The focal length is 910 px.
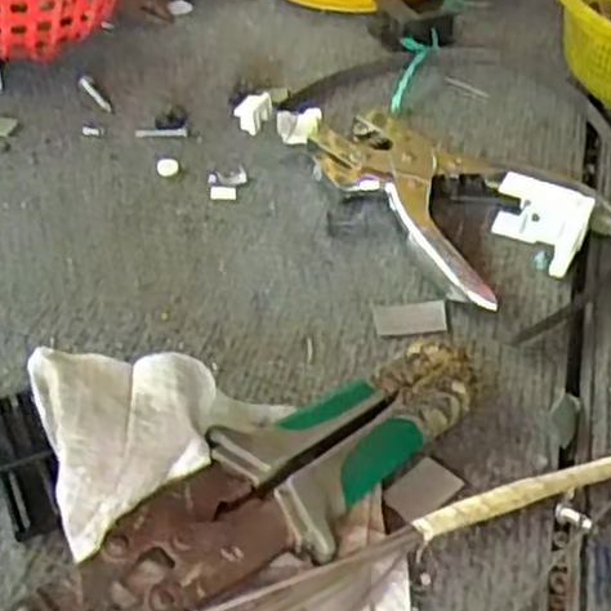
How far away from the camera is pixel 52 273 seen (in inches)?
16.65

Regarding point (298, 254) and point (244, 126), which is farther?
point (244, 126)

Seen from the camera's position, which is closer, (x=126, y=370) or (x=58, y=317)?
(x=126, y=370)

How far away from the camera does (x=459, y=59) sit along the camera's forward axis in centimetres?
58.2

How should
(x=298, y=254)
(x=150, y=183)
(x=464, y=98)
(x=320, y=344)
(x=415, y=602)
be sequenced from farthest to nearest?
(x=464, y=98), (x=150, y=183), (x=298, y=254), (x=320, y=344), (x=415, y=602)

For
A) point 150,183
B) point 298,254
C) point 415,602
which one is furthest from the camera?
point 150,183

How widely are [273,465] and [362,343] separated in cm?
9.0

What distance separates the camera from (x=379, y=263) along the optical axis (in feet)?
1.39

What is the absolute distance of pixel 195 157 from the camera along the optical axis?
49.7 cm

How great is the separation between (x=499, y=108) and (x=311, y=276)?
0.627 feet

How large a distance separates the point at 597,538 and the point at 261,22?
448 mm

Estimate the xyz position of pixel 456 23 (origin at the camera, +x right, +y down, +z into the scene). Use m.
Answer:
(0.100, -0.185, 0.610)

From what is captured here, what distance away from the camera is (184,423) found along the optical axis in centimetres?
30.2

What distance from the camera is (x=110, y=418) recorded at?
11.62 inches

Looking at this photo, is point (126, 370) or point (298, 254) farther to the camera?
point (298, 254)

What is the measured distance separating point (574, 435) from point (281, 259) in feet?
0.52

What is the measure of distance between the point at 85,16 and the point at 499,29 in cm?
26.5

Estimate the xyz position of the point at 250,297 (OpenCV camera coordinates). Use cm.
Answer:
(-2.4, -0.4, 40.9)

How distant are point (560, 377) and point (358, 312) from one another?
90 millimetres

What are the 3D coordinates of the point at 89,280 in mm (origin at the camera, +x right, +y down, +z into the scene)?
(-99, -11, 419)

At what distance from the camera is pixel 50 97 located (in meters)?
0.56

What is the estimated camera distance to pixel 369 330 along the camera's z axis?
0.39 metres

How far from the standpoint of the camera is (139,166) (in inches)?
19.38
